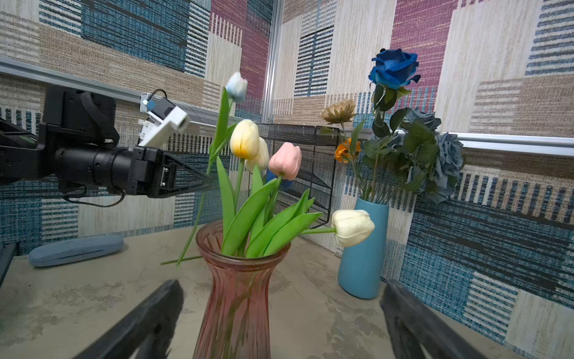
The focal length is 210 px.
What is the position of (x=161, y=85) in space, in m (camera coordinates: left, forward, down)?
(0.409, 0.658, -0.284)

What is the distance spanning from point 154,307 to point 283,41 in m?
1.009

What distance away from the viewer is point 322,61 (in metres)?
0.753

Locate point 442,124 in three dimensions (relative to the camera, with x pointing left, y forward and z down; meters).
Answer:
(-0.385, 0.524, -0.129)

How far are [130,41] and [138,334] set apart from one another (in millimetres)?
782

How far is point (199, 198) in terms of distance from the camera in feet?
2.711

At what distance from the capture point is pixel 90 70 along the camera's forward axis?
53.8 centimetres

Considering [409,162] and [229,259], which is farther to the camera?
[409,162]

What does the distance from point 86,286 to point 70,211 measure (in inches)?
11.19

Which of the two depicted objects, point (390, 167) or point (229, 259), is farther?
point (390, 167)

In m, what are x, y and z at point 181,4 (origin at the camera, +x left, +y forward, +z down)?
(0.342, 0.654, -0.531)

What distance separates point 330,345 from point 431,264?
0.354 m

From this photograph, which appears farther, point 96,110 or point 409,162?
point 409,162

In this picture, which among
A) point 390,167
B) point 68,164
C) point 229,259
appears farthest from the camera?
point 390,167

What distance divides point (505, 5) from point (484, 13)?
3.1 cm

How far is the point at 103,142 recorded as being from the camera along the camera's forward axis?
29.9 centimetres

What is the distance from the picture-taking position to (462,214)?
0.510 metres

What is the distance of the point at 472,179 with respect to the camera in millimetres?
494

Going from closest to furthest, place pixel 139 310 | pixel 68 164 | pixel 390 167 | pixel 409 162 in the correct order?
pixel 139 310, pixel 68 164, pixel 409 162, pixel 390 167

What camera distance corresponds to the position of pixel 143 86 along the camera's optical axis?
2.051ft

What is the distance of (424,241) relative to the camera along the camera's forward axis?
1.844 feet

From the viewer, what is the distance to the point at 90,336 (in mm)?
319

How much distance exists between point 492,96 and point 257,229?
0.579 metres
